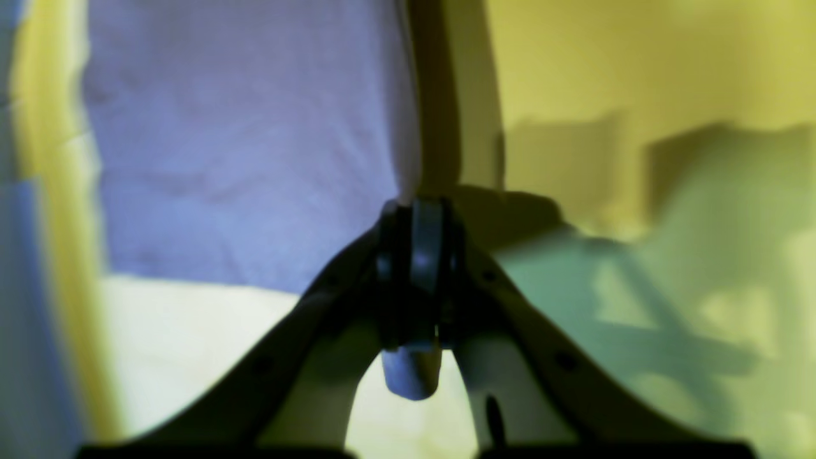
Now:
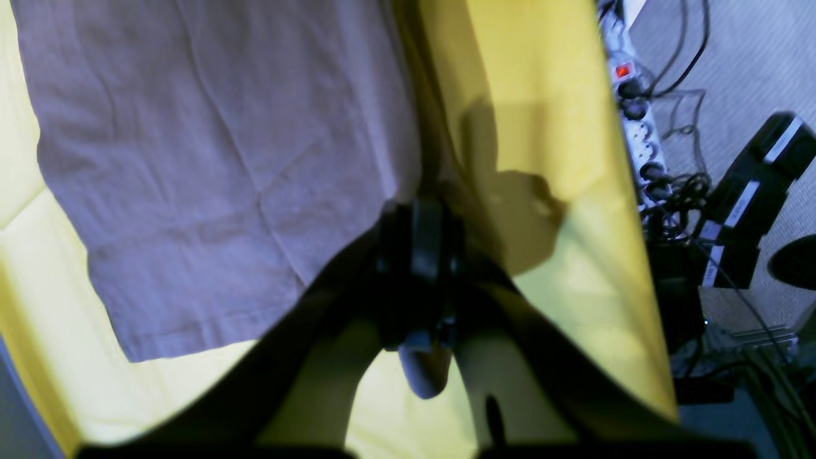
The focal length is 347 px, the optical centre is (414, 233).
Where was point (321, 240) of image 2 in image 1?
hidden
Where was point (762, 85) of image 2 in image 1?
out of view
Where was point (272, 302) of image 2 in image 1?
hidden
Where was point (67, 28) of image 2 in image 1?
out of view
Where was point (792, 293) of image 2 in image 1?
out of view
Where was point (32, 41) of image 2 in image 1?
out of view
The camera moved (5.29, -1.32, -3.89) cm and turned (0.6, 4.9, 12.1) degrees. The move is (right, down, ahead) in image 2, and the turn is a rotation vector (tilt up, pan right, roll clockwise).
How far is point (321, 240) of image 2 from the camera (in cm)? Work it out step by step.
In image 1: hidden, so can't triangulate
Estimated depth ≈ 19.8 cm
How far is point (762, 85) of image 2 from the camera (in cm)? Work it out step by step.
In image 1: out of view, so can't triangulate
Estimated depth ≈ 68.8 cm
